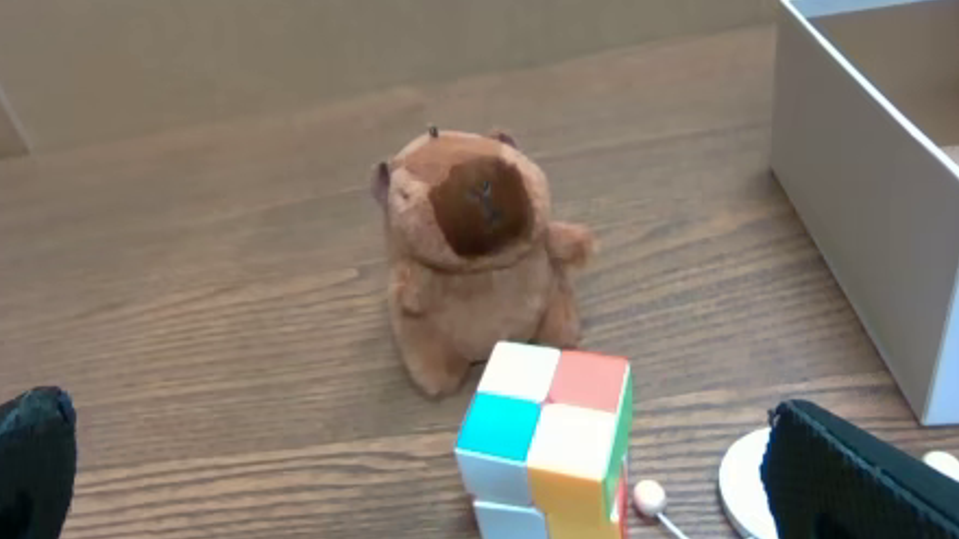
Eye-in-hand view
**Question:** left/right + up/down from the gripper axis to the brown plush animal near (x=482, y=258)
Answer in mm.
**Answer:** right by 23 mm and down by 80 mm

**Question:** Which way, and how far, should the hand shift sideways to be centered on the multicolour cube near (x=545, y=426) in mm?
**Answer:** right by 40 mm

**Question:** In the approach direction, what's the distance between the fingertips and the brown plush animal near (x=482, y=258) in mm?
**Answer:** about 164 mm

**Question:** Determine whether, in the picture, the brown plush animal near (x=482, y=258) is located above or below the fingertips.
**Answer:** above

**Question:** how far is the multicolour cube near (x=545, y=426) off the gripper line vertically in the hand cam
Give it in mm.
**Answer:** down by 103 mm

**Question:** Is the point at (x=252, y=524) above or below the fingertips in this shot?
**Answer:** below

